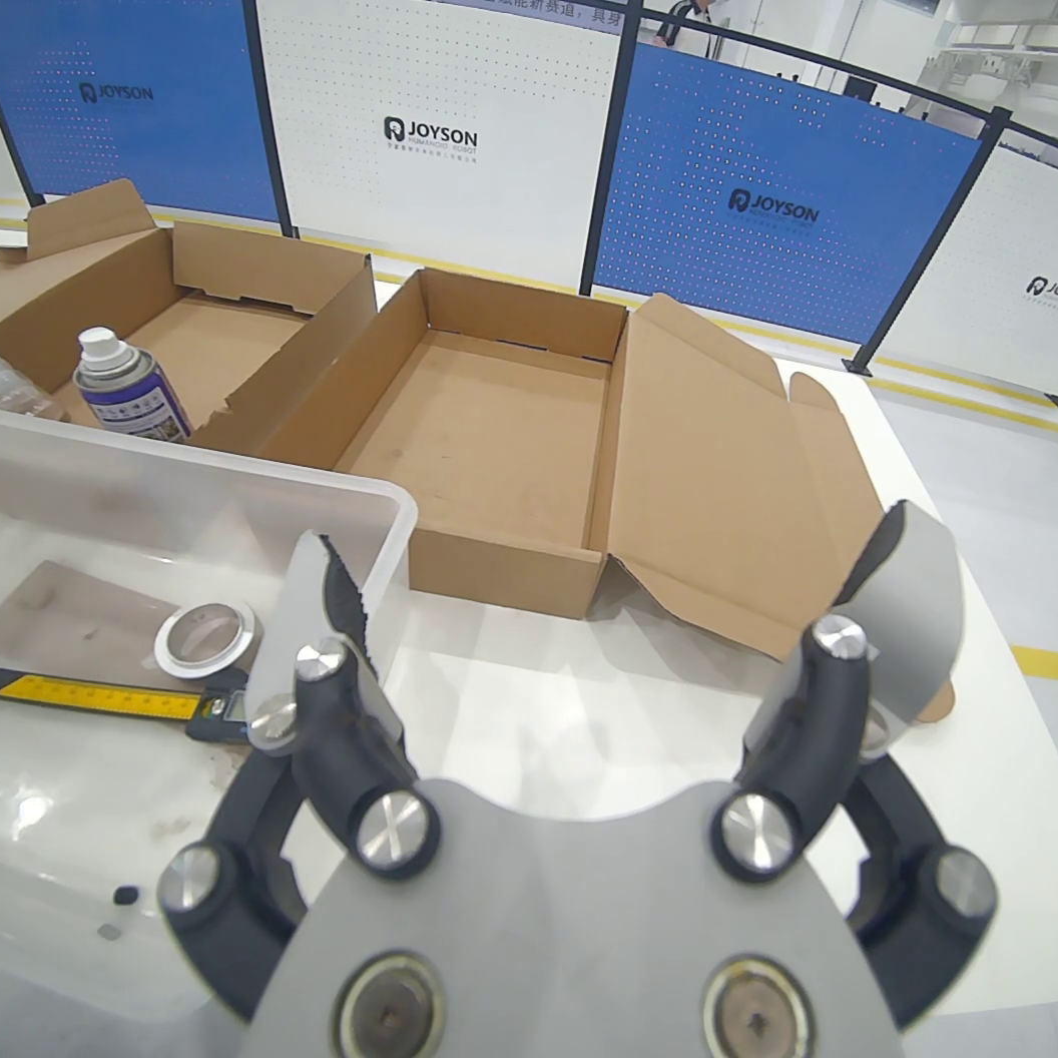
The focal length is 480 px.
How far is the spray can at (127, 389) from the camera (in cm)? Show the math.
Actual size ≈ 4.4 cm
Edges: (90, 409), (163, 370)
Apparent size = √((163 - 90)² + (409 - 370)²) = 83 px
Depth = focal length × actual size / apparent size = 480 × 4.4 / 83 = 25.4 cm
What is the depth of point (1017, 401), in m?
2.503
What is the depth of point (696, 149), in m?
1.918
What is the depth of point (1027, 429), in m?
2.297
